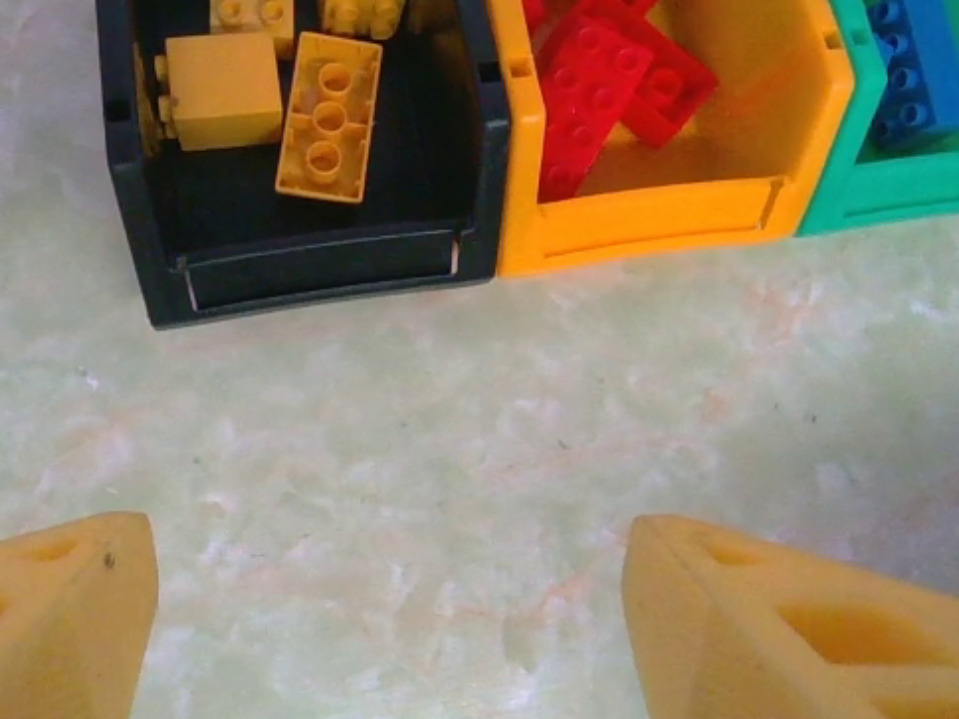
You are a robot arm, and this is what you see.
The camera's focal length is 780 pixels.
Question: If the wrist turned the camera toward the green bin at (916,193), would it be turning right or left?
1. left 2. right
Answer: 2.

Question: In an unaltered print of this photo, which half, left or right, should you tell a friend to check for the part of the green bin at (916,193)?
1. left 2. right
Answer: 2.

